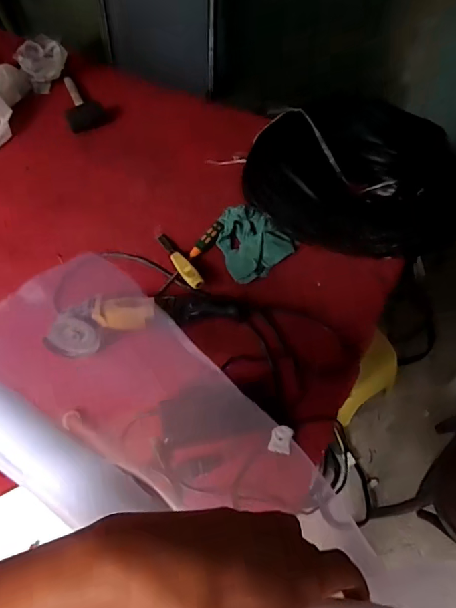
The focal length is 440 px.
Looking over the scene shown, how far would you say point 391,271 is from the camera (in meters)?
0.887

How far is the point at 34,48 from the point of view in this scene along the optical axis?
1256 millimetres

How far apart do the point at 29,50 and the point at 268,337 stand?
1.089 metres

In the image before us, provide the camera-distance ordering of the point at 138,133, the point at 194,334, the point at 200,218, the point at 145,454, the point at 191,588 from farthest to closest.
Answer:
the point at 138,133
the point at 200,218
the point at 194,334
the point at 145,454
the point at 191,588

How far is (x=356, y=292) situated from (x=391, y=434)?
0.872 metres

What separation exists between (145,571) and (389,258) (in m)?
0.803

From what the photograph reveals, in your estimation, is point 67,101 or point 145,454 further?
point 67,101

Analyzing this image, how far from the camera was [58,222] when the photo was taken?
103.1 centimetres

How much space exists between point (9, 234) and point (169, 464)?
656 mm

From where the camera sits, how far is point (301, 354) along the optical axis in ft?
2.720

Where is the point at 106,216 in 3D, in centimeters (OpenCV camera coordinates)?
(-28.2, -20.4, 103.0)

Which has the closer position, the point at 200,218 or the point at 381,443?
the point at 200,218

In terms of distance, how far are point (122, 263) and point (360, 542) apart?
114.0 cm

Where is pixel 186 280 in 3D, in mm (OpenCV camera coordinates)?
(-84, -48, 892)

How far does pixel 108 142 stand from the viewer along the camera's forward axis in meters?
1.171

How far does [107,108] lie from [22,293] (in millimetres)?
815

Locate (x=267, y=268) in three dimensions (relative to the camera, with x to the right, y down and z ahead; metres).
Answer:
(0.083, -0.074, 0.930)

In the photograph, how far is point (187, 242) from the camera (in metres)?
0.967

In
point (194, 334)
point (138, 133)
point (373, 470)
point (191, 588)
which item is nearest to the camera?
point (191, 588)

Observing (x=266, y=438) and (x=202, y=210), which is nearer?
(x=266, y=438)

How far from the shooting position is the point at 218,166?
109.7 cm

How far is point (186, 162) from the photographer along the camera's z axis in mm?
1118

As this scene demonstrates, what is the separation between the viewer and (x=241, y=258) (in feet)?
2.983
